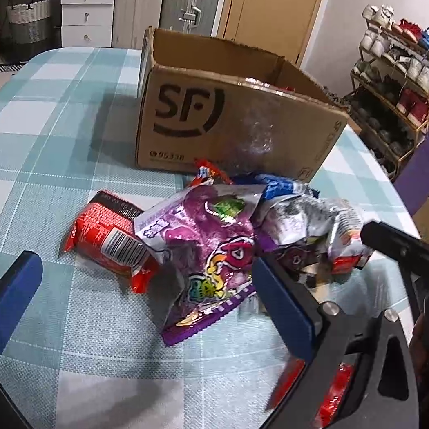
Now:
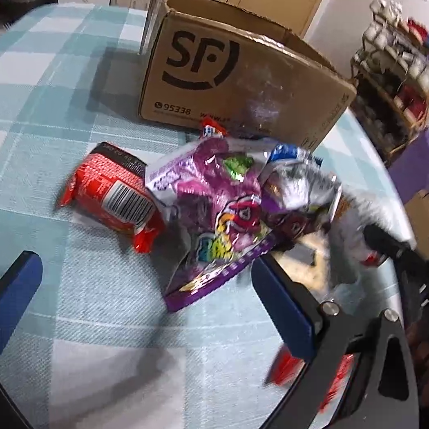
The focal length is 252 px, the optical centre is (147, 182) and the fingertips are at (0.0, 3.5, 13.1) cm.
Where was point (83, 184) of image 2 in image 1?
[83, 232]
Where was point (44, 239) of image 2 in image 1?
[50, 282]
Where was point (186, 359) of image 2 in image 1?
[185, 388]
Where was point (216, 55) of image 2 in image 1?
[202, 103]
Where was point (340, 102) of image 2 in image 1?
[333, 130]
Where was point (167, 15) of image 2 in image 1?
[152, 69]
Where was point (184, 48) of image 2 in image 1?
[170, 100]
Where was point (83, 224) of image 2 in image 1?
[86, 268]
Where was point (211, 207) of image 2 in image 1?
[199, 251]
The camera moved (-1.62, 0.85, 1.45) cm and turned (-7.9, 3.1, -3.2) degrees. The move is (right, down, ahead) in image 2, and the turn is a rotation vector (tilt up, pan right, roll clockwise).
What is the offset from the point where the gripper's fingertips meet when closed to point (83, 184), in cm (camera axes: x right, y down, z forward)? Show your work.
Match in image 1: (83, 232)
Lens distortion: too large to triangulate
Depth ≈ 17.9 cm
Right of the camera = (x − centre x) × depth ÷ focal length = (83 − 147) × 17.9 ÷ 252 = -4.5 cm
Down from the camera = (y − centre y) × depth ÷ focal length = (184 − 182) × 17.9 ÷ 252 = 0.1 cm
From the fingertips = (right, down, depth) − fingertips = (-4.5, 0.1, 17.9) − (0.0, 3.5, 13.1) = (-4.5, -3.4, 4.8) cm
If I closed now, would that point be between the fingertips? no
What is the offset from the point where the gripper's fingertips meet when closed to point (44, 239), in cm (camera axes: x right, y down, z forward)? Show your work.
Match in image 1: (50, 282)
Lens distortion: too large to triangulate
Depth ≈ 17.2 cm
Right of the camera ≈ -7.6 cm
Down from the camera ≈ 4.2 cm
From the fingertips = (right, down, depth) − fingertips = (-7.6, 4.2, 17.2) − (0.0, 3.5, 13.1) = (-7.6, 0.7, 4.1) cm
If I closed now, would that point be between the fingertips? no
